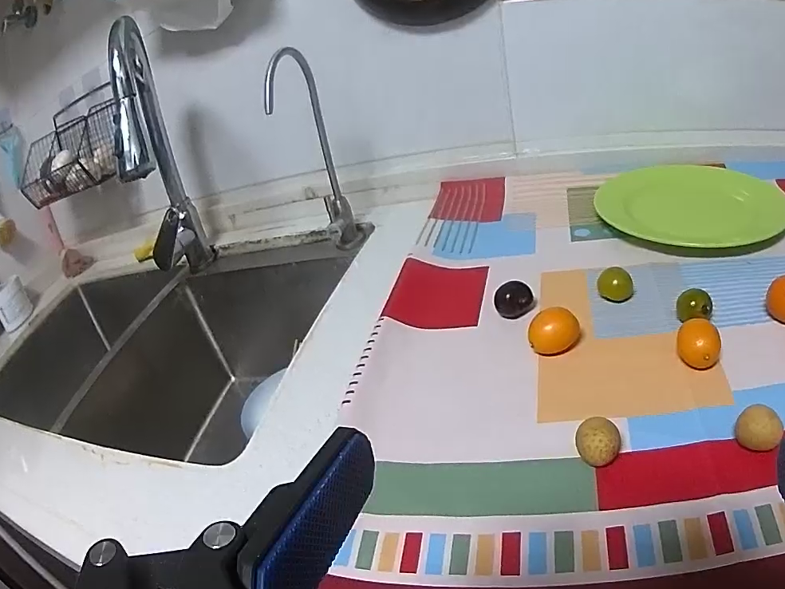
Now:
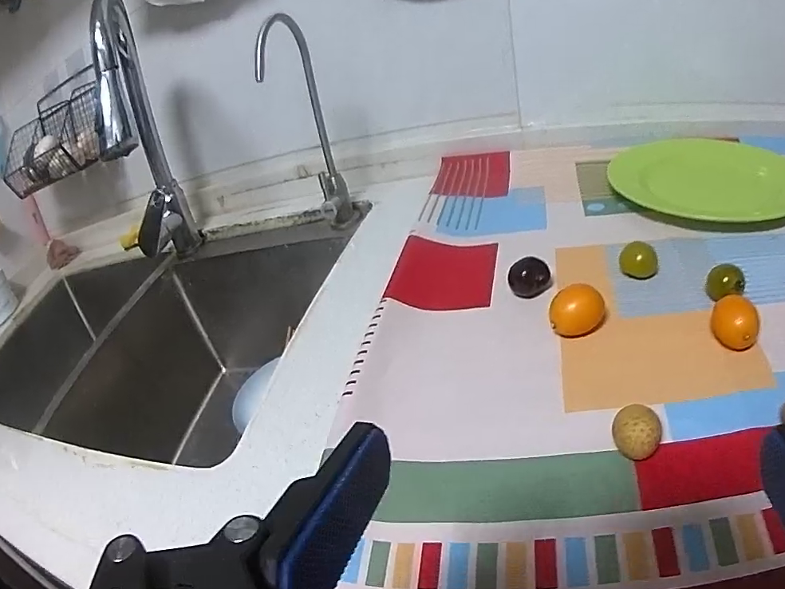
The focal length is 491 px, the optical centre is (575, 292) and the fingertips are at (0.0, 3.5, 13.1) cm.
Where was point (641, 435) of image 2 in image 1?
[600, 444]
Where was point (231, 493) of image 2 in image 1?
[239, 490]
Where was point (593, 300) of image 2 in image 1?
[569, 322]
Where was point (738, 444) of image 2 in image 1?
[692, 454]
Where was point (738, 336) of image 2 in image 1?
[699, 356]
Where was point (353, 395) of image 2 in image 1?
[350, 403]
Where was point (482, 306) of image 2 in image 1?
[470, 326]
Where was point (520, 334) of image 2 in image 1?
[503, 352]
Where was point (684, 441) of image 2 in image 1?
[642, 451]
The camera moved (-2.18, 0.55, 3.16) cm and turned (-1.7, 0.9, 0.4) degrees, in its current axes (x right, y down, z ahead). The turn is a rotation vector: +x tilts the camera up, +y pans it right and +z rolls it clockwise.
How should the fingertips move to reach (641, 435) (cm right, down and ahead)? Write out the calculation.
Same point in image 1: (600, 444)
Lens distortion: small
Corrected for the turn = (600, 444) rotated by (1.7, -0.9, -0.4) degrees = (593, 428)
Shift in x = 593 − 641 = -48 px
Pixels from centre = 593 − 575 = 18 px
Depth = (focal length × move right − pixels from centre × move ahead) / shift = (491 × (-2.18) − 18 × 3.16) / (-48) = (-1070.38 − 56.88) / (-48) = -1127.26 / (-48) = 23.5 cm
Right of the camera ≈ 3.3 cm
Down from the camera ≈ 7.1 cm
From the fingertips = (right, down, depth) − fingertips = (3.3, 7.1, 23.5) − (0.0, 3.5, 13.1) = (3.3, 3.6, 10.4) cm
Between the fingers? no
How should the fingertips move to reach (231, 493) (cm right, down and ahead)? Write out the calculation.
Same point in image 1: (239, 490)
Lens distortion: too large to triangulate
Depth by eye ≈ 21.7 cm
Right of the camera ≈ -20.1 cm
Down from the camera ≈ 11.7 cm
From the fingertips = (right, down, depth) − fingertips = (-20.1, 11.7, 21.7) − (0.0, 3.5, 13.1) = (-20.1, 8.2, 8.6) cm
Between the fingers? no
